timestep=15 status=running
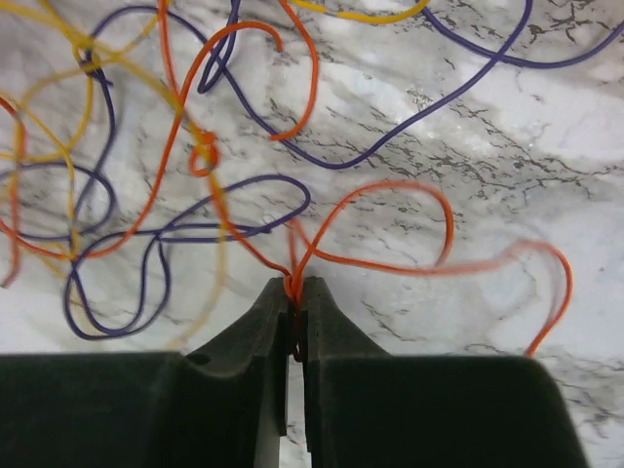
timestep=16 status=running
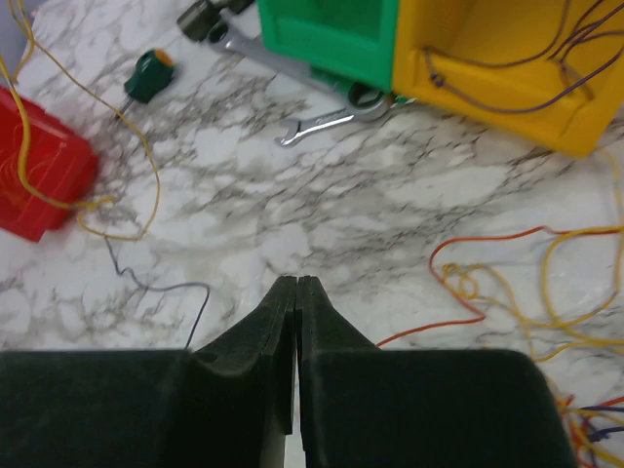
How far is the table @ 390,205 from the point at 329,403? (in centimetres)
24.1 centimeters

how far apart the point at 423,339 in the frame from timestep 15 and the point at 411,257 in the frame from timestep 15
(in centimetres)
3.7 centimeters

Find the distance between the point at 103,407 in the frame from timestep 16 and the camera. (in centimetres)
3.1 centimeters

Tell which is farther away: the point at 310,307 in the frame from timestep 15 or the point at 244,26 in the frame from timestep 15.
the point at 244,26 in the frame from timestep 15

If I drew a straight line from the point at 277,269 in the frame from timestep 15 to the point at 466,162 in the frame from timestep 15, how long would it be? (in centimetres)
8.3 centimeters

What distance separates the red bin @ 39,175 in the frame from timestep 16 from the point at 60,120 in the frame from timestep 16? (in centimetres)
12.8 centimeters

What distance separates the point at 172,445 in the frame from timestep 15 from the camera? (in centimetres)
3.1 centimeters

